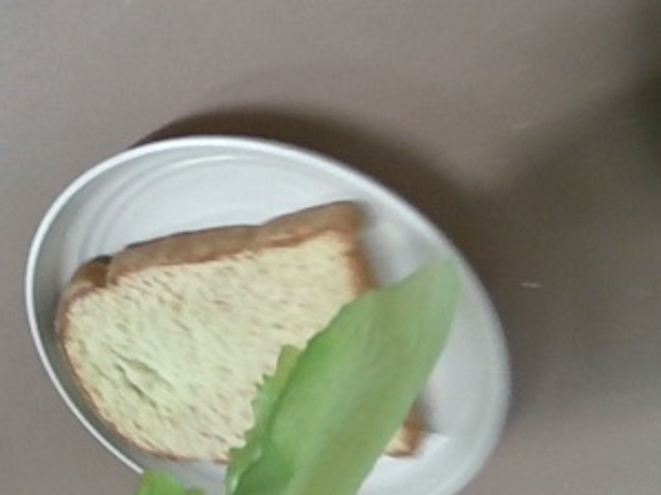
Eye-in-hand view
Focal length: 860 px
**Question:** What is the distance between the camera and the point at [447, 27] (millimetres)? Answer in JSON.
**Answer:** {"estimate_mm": 279}

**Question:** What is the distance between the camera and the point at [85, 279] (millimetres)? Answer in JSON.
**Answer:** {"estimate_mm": 346}

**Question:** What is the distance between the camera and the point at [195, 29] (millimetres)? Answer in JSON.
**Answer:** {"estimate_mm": 300}

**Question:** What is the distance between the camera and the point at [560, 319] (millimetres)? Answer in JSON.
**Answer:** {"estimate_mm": 330}

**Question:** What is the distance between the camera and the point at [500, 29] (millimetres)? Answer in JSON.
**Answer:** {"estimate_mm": 275}

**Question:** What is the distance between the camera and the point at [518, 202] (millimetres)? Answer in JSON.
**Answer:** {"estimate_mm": 307}

